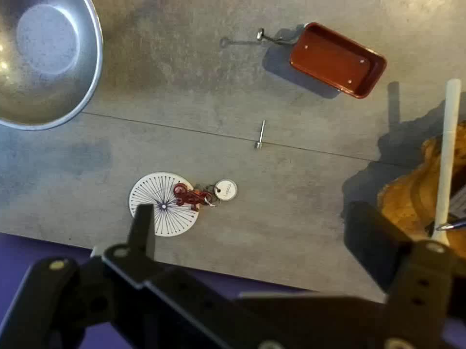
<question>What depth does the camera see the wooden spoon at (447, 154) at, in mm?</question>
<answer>383 mm</answer>
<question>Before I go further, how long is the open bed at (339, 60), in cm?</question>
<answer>9.9 cm</answer>
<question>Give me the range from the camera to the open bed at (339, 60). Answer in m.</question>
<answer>0.408 m</answer>
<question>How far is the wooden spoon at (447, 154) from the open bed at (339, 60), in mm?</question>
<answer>154 mm</answer>
